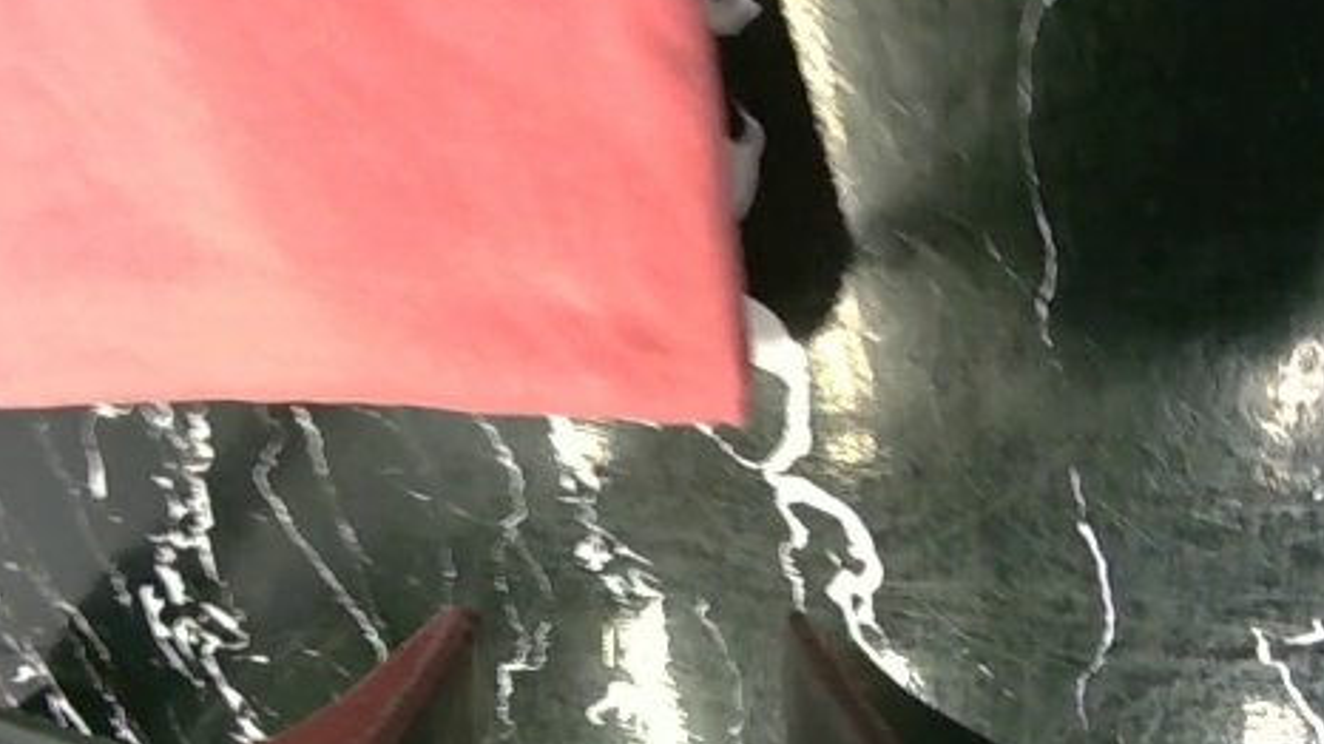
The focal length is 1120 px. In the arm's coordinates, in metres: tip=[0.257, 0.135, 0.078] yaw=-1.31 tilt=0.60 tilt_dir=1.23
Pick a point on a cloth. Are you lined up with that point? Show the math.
Cloth: at (294, 115)
Spot straight below the gripper: (817, 428)
Error right in the image ≈ -0.089 m
Error up in the image ≈ 0.052 m
Image right, in the arm's axes = (cos(yaw), sin(yaw)) = (cos(-1.31), sin(-1.31)) = (0.258, -0.966)
Image up, in the arm's axes = (-sin(yaw), cos(yaw)) = (0.966, 0.258)
Move = error right · image right + error up · image up = -0.089 · (0.258, -0.966) + 0.052 · (0.966, 0.258) = (0.027, 0.099) m
New position = tip + move = (0.257, 0.135) + (0.027, 0.099) = (0.284, 0.234) m
Distance to move = √(0.027² + 0.099²) = 0.103 m
Lined up (within 0.02 m)? 0.103 ≥ 0.02, so no
